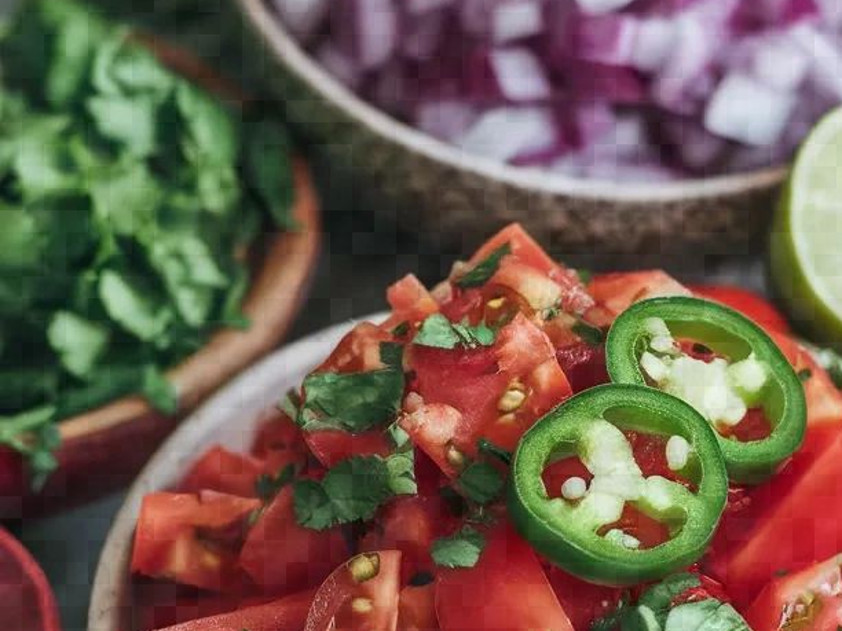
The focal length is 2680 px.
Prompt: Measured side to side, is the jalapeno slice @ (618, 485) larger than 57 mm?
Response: no

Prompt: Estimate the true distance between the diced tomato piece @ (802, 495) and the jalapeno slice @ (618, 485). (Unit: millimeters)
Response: around 27 mm

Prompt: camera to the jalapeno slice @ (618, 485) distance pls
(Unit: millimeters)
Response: around 332 mm

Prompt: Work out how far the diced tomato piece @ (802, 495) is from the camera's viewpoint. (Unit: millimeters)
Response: around 344 mm

